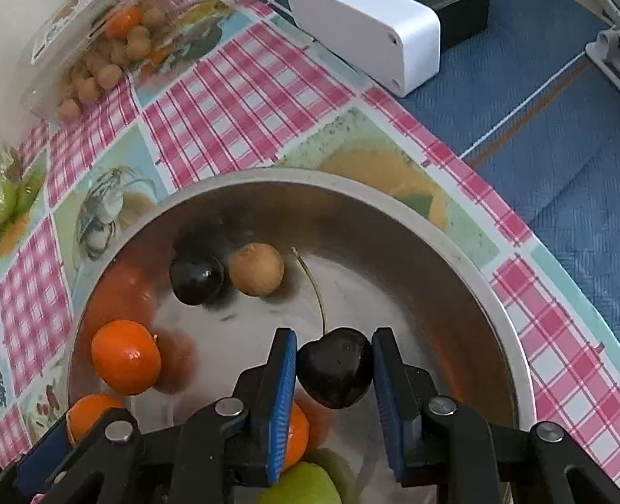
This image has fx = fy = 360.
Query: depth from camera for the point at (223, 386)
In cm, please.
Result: 16.9
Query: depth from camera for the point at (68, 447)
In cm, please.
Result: 12.3
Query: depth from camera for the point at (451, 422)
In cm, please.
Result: 6.9
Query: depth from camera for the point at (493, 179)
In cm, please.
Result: 15.5
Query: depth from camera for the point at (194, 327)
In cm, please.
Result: 18.2
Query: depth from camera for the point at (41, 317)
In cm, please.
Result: 23.2
